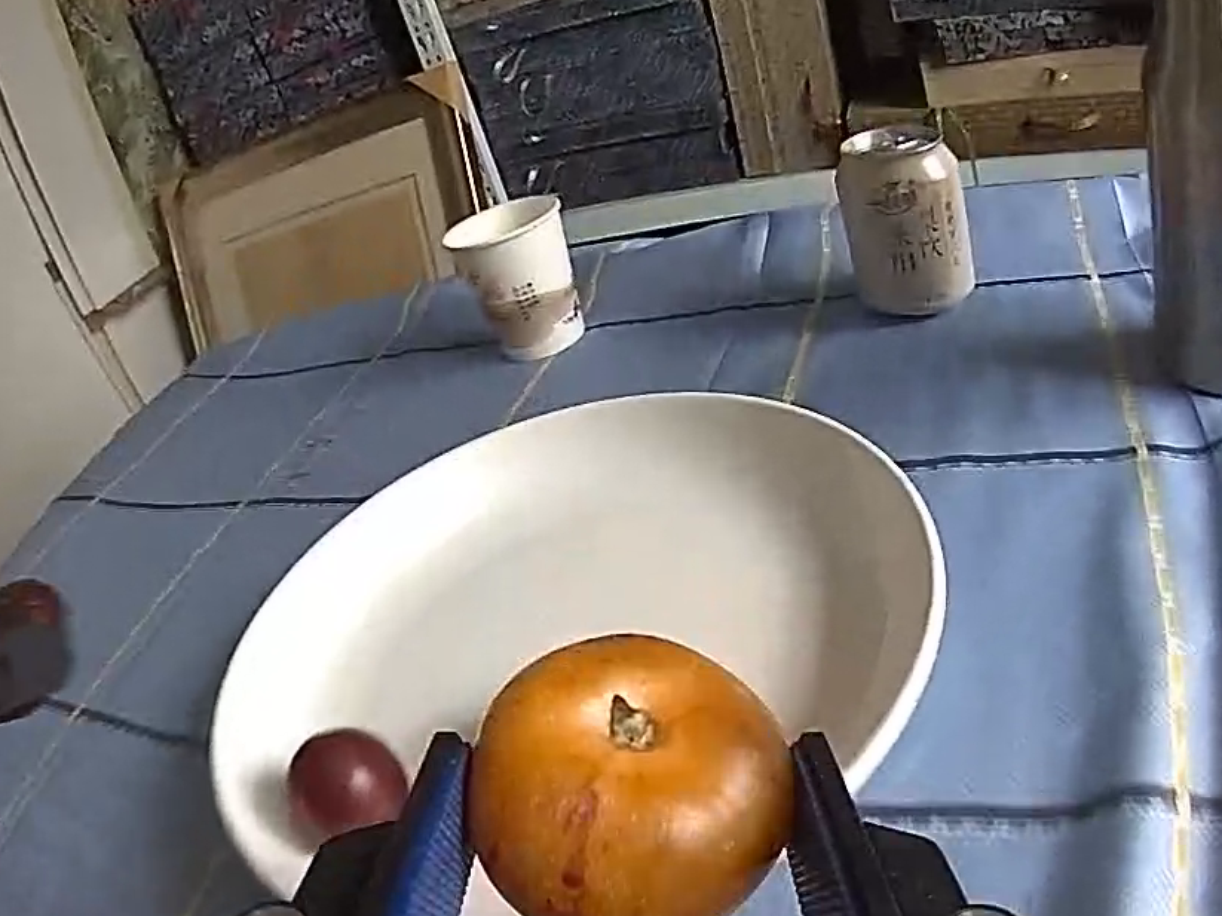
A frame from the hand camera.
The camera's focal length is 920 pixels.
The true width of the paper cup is 6 centimetres.
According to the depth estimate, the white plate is 35 centimetres from the camera.
